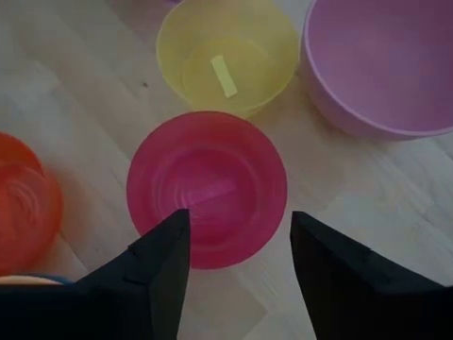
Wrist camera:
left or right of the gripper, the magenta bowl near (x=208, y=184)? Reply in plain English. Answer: The magenta bowl near (x=208, y=184)? left.
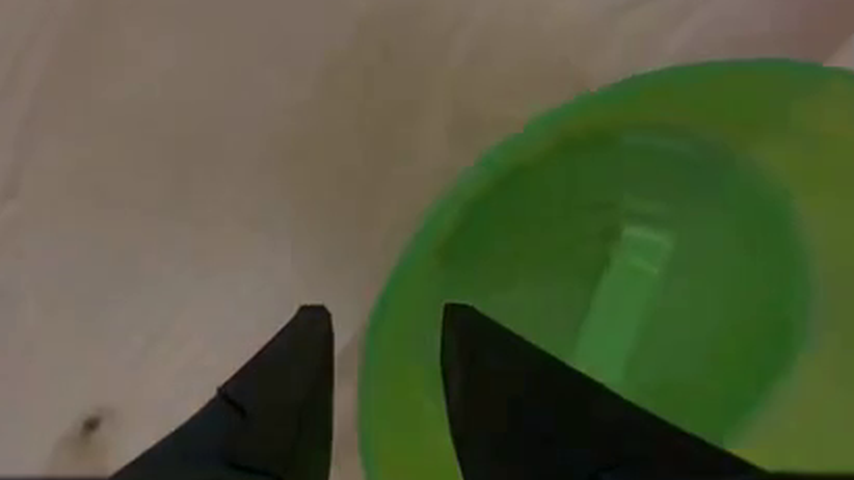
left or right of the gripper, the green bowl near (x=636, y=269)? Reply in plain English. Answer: The green bowl near (x=636, y=269)? right.
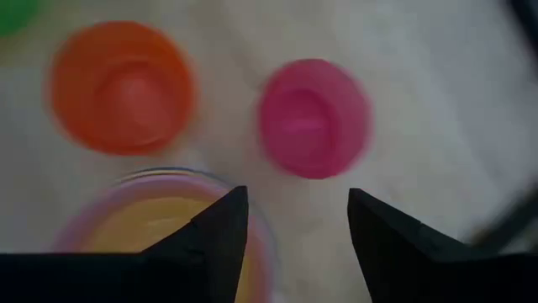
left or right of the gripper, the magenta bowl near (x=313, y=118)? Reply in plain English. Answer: The magenta bowl near (x=313, y=118)? right.
